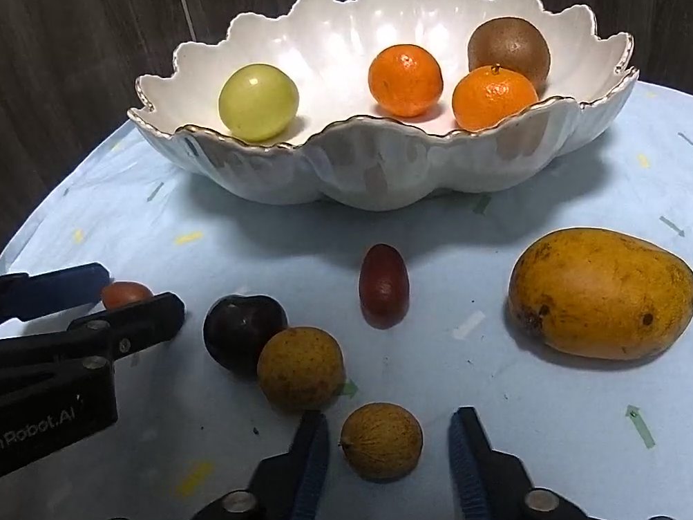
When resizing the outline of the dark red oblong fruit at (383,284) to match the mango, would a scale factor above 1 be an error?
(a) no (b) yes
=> (a)
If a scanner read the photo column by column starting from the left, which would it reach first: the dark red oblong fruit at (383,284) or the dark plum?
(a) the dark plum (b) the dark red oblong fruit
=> (a)
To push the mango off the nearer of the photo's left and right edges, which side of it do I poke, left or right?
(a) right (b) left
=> (b)
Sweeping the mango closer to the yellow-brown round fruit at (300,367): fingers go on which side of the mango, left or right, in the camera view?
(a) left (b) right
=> (b)
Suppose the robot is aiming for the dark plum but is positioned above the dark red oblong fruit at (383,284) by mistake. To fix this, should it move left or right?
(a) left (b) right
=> (a)
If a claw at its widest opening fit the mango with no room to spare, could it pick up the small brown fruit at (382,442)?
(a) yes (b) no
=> (a)
